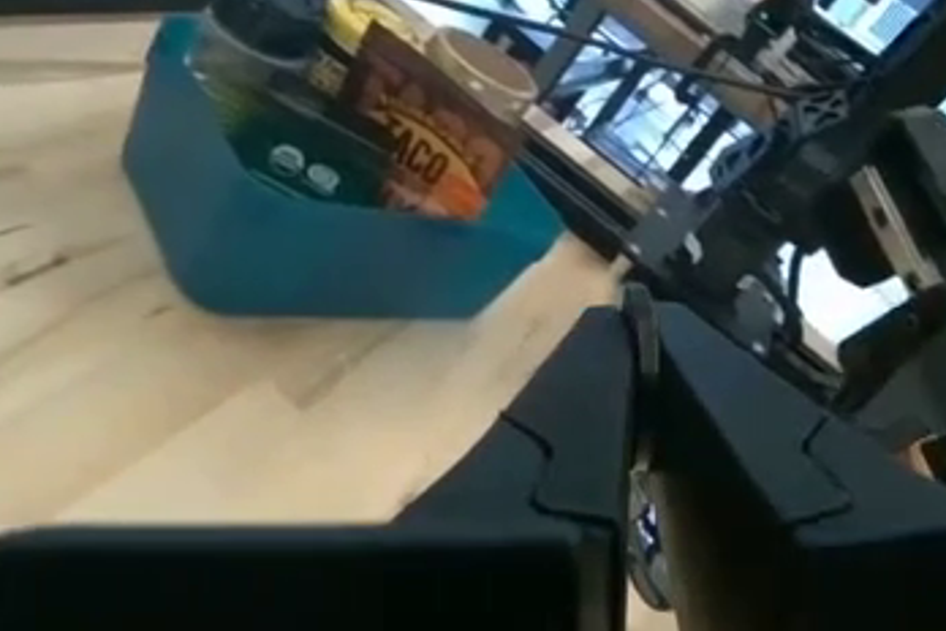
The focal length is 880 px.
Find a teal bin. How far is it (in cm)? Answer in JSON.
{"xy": [270, 254], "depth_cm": 34.2}
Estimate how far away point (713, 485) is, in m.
0.07
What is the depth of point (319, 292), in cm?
37.4
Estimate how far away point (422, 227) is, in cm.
37.8
